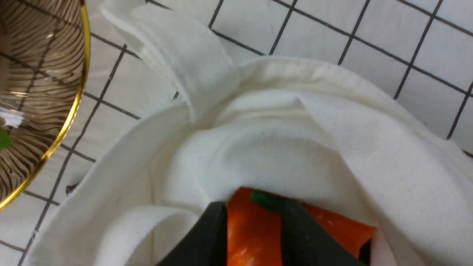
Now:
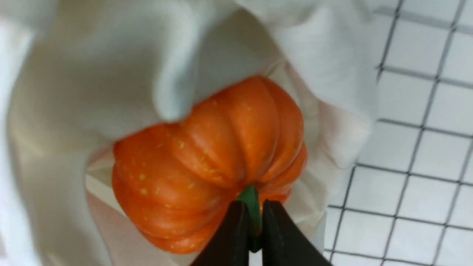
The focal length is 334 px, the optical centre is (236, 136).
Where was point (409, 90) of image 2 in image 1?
out of view
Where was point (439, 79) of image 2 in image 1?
out of view
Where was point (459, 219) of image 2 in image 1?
out of view
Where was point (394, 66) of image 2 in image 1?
out of view
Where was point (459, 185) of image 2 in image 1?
out of view
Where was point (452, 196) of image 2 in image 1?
out of view
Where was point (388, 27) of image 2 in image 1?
out of view
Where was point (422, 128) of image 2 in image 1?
out of view
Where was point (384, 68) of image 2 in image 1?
out of view
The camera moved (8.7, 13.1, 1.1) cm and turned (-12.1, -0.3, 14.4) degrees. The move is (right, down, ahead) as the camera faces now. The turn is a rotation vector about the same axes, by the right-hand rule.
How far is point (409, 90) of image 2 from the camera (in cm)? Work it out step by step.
In image 1: out of view, so can't triangulate
Estimated depth ~ 28.3 cm
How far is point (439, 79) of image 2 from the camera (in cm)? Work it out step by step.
In image 1: out of view, so can't triangulate
Estimated depth ~ 28.4 cm
